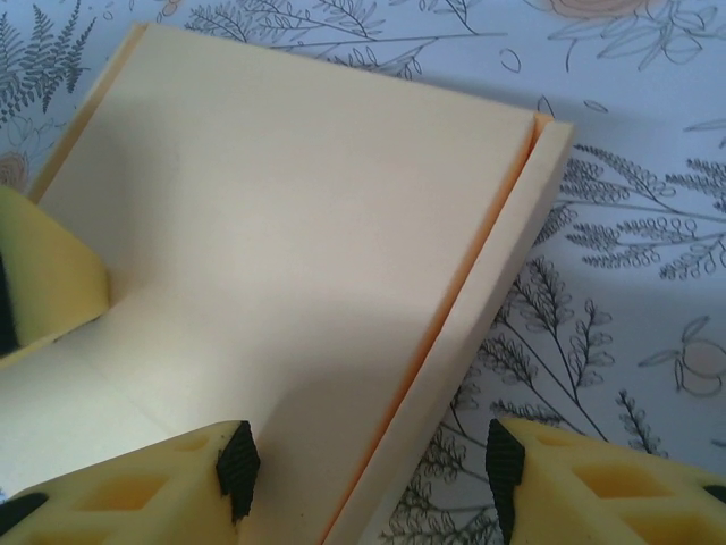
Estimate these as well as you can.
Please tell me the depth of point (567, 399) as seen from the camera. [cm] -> 11.3 cm
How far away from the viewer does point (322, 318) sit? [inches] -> 4.3 in
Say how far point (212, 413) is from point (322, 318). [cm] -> 3.4 cm
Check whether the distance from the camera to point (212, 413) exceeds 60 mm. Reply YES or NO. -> YES
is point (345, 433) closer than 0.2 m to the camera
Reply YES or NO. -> YES
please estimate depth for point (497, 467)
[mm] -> 88 mm
